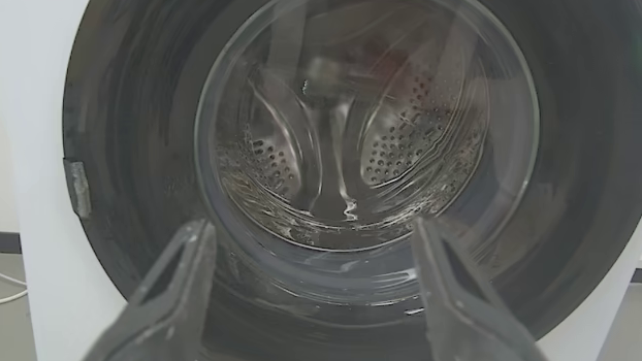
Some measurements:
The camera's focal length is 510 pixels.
Prompt: The point at (582, 151) closer than the point at (348, 216)? Return a boolean.
Response: true

Prompt: How far does the point at (515, 217) lie from the point of view of this shot? Report lengths in centimetres. Leave out the unit.
Response: 47.3

Prompt: How far is the point at (486, 22) from me, looking through this camera? Report lengths in centimetres. Leave out the unit.
Response: 41.2

